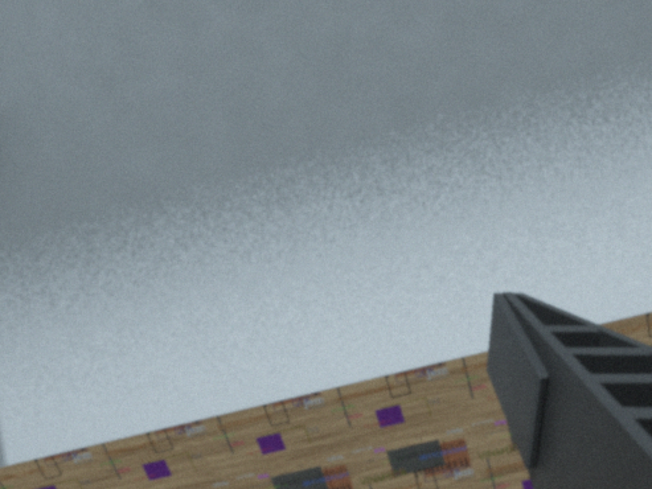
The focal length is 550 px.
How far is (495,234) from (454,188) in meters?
0.046

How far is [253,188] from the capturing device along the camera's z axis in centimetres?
38.7

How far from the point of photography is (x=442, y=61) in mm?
354

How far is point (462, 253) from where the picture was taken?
0.399m

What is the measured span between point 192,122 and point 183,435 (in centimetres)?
136.0

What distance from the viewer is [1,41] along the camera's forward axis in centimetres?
35.7

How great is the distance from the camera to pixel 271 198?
389 millimetres

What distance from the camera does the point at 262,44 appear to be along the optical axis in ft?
1.158

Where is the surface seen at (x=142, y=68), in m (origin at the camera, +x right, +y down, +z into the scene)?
(-0.120, -0.116, 0.360)

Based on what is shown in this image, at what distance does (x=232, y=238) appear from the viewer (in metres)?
0.400

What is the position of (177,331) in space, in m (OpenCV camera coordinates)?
(-0.113, 0.066, 0.427)

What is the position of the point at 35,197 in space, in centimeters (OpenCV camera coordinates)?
(-20.6, -3.4, 39.3)

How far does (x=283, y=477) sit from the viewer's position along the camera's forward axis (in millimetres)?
1592

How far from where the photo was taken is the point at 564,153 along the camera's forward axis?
0.373 metres
